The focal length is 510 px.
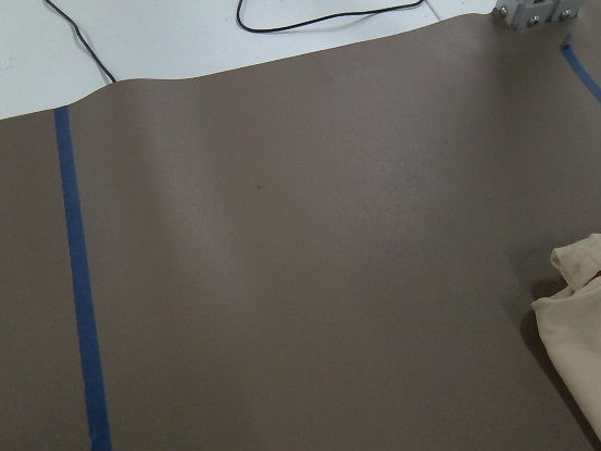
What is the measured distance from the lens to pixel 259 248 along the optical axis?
31.8cm

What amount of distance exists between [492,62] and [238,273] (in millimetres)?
271

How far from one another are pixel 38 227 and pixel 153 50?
317 millimetres

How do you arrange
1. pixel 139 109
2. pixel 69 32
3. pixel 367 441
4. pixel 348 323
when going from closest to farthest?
pixel 367 441 → pixel 348 323 → pixel 139 109 → pixel 69 32

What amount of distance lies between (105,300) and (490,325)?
0.225 meters

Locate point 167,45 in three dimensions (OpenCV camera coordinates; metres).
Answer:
(-0.150, -0.204, 0.578)

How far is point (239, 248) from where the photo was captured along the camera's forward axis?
0.318 meters

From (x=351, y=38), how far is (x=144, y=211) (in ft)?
1.201

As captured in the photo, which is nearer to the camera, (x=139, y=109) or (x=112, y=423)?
(x=112, y=423)

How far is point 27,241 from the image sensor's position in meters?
0.321

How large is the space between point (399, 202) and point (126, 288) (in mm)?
181

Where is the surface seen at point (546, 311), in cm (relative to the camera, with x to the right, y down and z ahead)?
(14.5, 5.1, 29.4)

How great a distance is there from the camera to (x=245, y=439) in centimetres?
25.9

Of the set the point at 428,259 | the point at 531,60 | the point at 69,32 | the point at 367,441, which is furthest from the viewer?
the point at 69,32

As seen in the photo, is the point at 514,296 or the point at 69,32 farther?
the point at 69,32

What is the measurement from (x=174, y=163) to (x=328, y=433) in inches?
8.03

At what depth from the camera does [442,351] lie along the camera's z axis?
0.927 ft

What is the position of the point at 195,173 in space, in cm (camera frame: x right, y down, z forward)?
(-7.2, -3.6, 34.9)

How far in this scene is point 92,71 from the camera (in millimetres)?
554

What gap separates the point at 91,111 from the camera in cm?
37.8

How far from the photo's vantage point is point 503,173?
34.9 cm

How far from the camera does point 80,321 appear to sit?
29.3cm

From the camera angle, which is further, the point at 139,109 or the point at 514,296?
the point at 139,109
